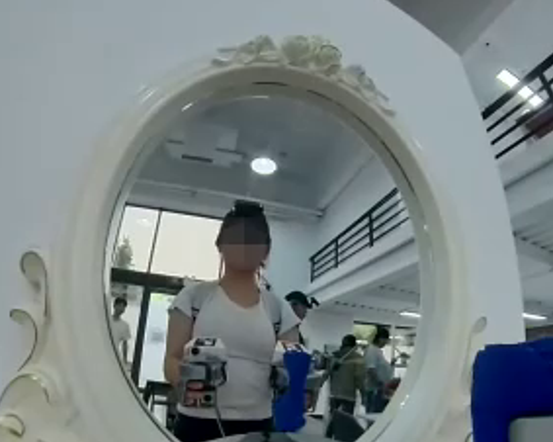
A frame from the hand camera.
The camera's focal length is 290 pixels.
Q: In three-dimensional space, how far apart are pixel <419, 163> and pixel <55, 73>? Give it in inches. Leave out the unit.
A: 22.2
Q: dist pixel <364, 34> to pixel <67, 102>? Give it in inches. Leave out the unit.
A: 24.1
Q: For this photo, is pixel <38, 302> or pixel <55, 73> closer to the camera?
A: pixel <38, 302>
Q: Could you work out the distance between pixel <38, 302> and pixel <458, 83>? Give it in inches. Leave out the unit.
A: 40.1
Q: Seen from the camera, which is farther off, pixel <419, 163> or pixel <67, 102>?
A: pixel <419, 163>
